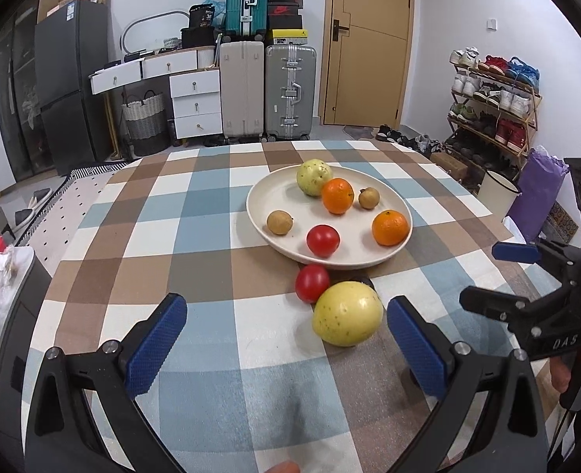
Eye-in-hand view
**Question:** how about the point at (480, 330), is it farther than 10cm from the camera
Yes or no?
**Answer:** yes

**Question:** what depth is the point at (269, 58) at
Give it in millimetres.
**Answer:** approx. 1583mm

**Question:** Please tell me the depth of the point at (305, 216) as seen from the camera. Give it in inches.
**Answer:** approx. 13in

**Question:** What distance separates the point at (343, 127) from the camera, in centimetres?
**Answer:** approx. 270cm

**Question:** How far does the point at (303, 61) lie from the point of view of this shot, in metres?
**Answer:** approx. 1.65m

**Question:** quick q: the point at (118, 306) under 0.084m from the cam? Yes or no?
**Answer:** no

